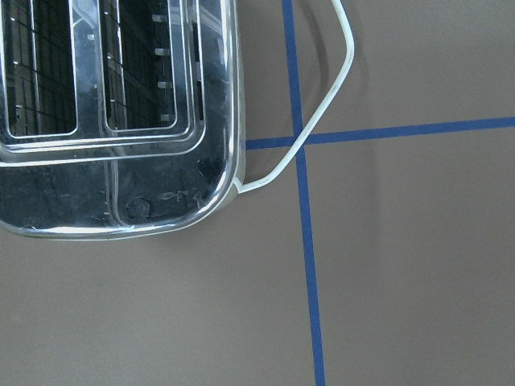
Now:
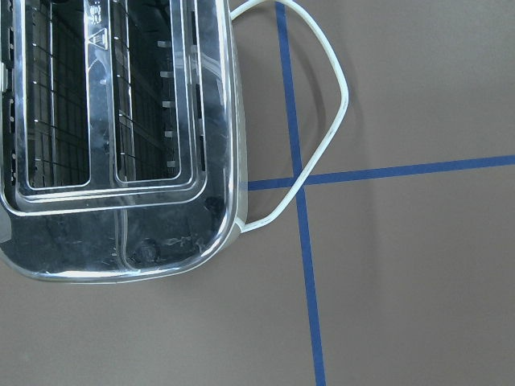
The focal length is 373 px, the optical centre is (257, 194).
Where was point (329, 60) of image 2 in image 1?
[334, 10]
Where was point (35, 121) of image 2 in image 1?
[15, 63]
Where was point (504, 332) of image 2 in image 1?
[502, 295]
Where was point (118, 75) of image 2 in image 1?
[106, 13]
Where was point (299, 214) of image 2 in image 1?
[299, 175]
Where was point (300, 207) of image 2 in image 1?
[300, 167]
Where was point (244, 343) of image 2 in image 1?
[240, 304]
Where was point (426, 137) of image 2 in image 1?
[433, 96]
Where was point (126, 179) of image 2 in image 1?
[117, 128]
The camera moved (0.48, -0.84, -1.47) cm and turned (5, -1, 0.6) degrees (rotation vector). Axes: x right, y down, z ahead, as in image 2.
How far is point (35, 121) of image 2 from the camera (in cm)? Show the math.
Same point in image 1: (15, 63)
Lens distortion: small
With the camera's turn undone = (15, 63) rotated by (-5, 1, -0.6) degrees = (29, 102)
Shift in y = 102 - 121 = -19 px
Pixels from centre = 102 - 194 = -92 px
Depth = (focal length × move down - pixels from centre × move ahead) / shift = (373 × (-0.84) - (-92) × (-1.47)) / (-19) = (-313.32 - 135.24) / (-19) = -448.56 / (-19) = 23.6 cm
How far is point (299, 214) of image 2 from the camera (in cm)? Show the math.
Same point in image 1: (299, 175)
Lens distortion: small
With the camera's turn undone = (299, 175) rotated by (-5, 1, -0.6) degrees = (306, 207)
Shift in x = 306 - 299 = 7 px, too small to triangulate
Depth by eye ≈ 39.3 cm
